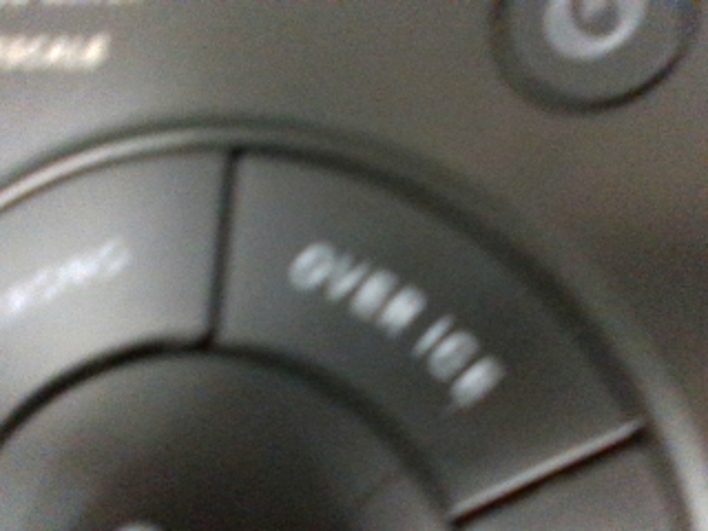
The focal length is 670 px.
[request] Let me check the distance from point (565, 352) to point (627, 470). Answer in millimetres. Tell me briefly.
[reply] About 8 millimeters apart.
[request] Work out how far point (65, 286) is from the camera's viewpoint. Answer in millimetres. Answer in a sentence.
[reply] I'd say 48 millimeters.
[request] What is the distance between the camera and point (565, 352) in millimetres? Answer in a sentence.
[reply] I'd say 43 millimeters.
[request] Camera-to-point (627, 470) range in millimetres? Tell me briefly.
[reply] About 42 millimeters.
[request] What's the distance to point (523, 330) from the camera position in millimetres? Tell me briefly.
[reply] 43 millimeters.
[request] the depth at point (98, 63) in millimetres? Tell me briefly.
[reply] Somewhere near 50 millimeters.
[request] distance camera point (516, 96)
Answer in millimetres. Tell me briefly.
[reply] 45 millimeters.
